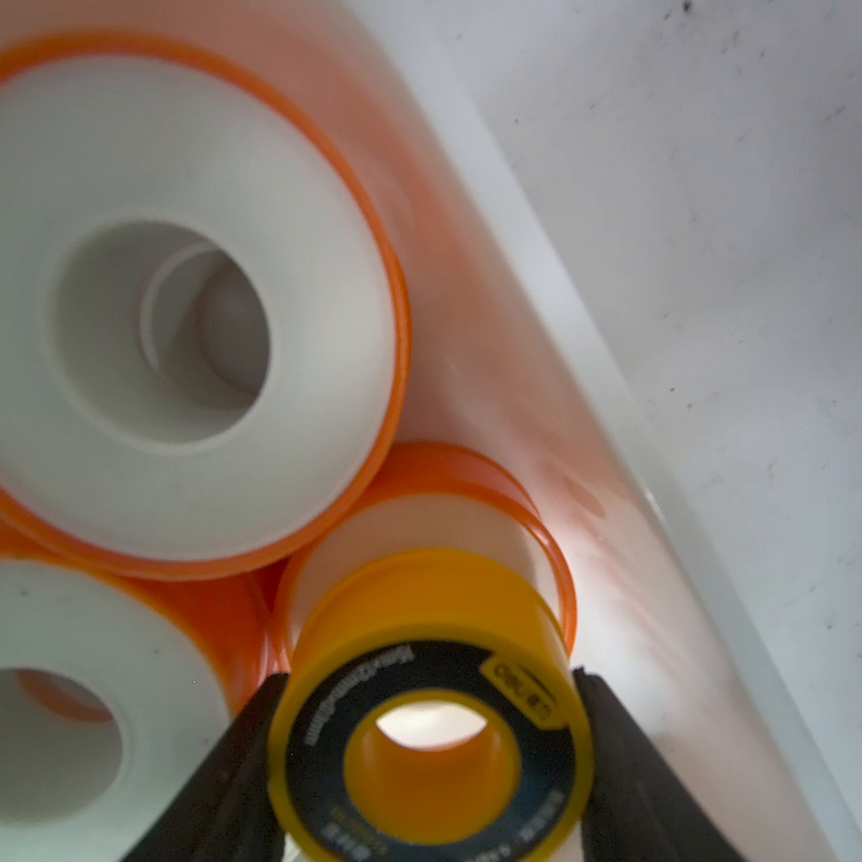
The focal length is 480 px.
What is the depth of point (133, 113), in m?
0.062
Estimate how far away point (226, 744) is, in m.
0.075
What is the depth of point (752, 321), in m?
0.130
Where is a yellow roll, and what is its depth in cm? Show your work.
Location: (435, 626)
Opposite edges: (279, 705), (582, 705)
Span in the image = 582 - 279 = 303 px
True span ~ 4.6 cm
Depth = focal length * true span / span in the image = 480 * 4.6 / 303 = 7.3 cm
